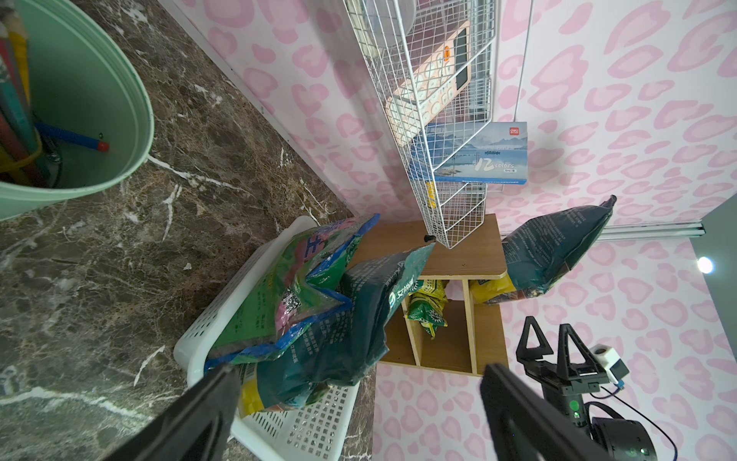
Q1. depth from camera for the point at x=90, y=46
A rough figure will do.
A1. The scene depth at the point at x=90, y=46 is 16 cm.

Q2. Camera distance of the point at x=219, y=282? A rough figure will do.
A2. Relative to the camera, the point at x=219, y=282 sits at a depth of 38 cm.

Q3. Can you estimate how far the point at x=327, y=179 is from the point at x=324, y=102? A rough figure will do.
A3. The point at x=324, y=102 and the point at x=327, y=179 sit about 23 cm from each other.

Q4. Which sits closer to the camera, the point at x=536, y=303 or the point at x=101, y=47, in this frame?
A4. Weighing the point at x=536, y=303 against the point at x=101, y=47 for camera distance, the nearer is the point at x=101, y=47.

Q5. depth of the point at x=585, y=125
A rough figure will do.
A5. The depth of the point at x=585, y=125 is 51 cm.

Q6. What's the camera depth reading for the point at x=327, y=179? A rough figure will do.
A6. Along the camera's viewing axis, the point at x=327, y=179 is 70 cm out.

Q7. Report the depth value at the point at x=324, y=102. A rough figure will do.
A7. The distance between the lens and the point at x=324, y=102 is 50 cm.

